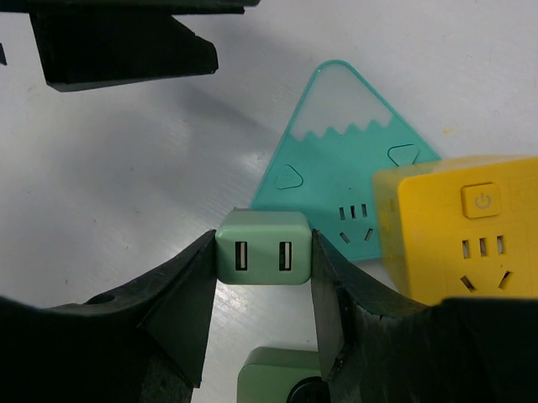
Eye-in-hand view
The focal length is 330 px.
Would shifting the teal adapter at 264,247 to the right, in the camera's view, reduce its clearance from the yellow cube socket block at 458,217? yes
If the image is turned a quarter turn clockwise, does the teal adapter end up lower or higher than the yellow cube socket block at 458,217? higher
